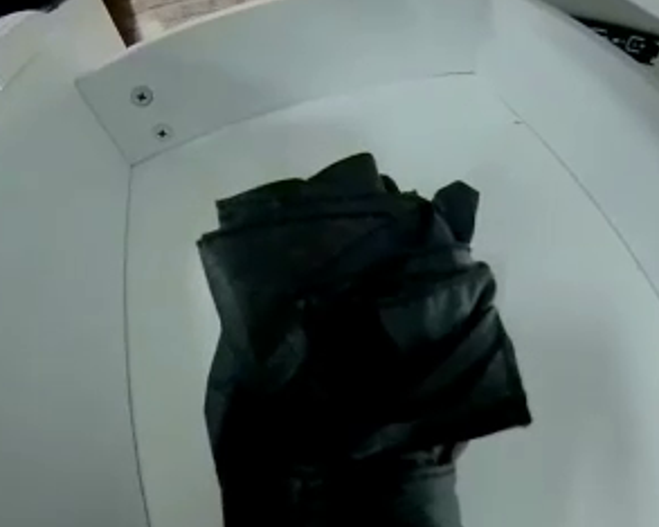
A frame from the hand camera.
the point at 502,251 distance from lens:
16.9 cm.
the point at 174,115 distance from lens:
25.0 cm.
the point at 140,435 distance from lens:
14.6 cm.
